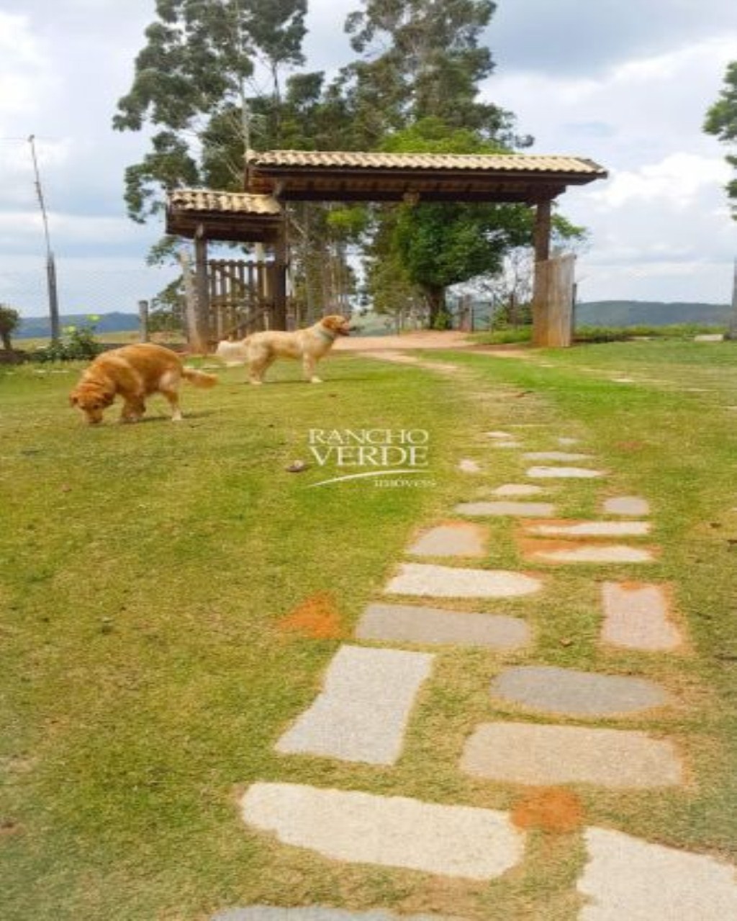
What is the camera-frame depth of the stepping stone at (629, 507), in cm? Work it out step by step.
Opposite edges: (603, 506), (649, 506)
True size parallel to the image plane ≈ 26.2 cm
Apparent size = 649 − 603 = 46 px
Focal length ≈ 770 px
Depth = focal length × true size ÷ apparent size = 770 × 26.2 ÷ 46 = 438.6 cm
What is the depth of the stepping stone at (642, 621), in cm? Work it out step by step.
Opposite edges: (601, 634), (683, 634)
True size parallel to the image plane ≈ 32.7 cm
Apparent size = 683 − 601 = 82 px
Depth = focal length × true size ÷ apparent size = 770 × 32.7 ÷ 82 = 307.1 cm
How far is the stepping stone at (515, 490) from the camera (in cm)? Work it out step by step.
Opposite edges: (492, 491), (544, 491)
True size parallel to the image plane ≈ 31.5 cm
Apparent size = 544 − 492 = 52 px
Depth = focal length × true size ÷ apparent size = 770 × 31.5 ÷ 52 = 466.4 cm
